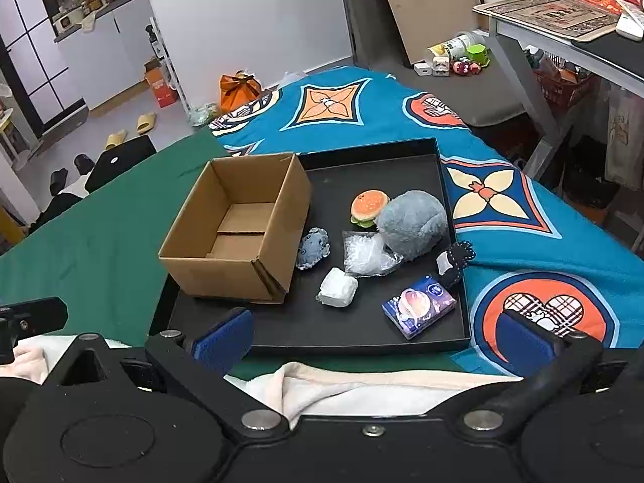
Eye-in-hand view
Euclidean the grey plush at column 412, row 222–the green sheet at column 93, row 257	0.62 m
the grey plush at column 412, row 222 span across	0.08 m
the green sheet at column 93, row 257 or the grey plush at column 412, row 222 in front	The grey plush
